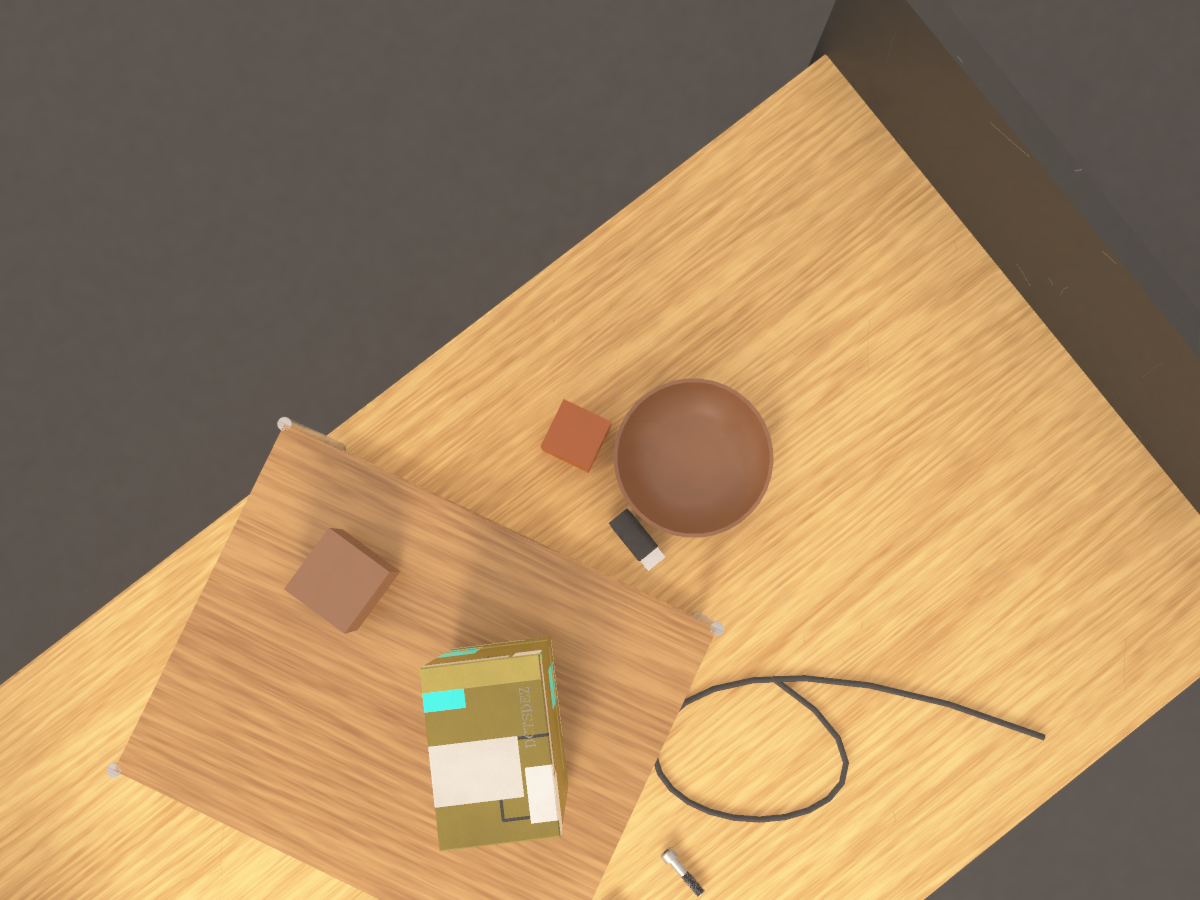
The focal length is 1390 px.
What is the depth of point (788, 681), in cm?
107.7
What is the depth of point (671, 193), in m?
1.112
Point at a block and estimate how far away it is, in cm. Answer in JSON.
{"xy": [576, 435], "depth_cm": 105.6}
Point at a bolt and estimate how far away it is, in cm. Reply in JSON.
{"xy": [681, 870], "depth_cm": 105.9}
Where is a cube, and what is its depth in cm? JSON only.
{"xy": [342, 580], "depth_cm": 84.8}
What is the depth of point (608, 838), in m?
0.881
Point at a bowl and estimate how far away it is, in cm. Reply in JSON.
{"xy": [693, 458], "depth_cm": 109.1}
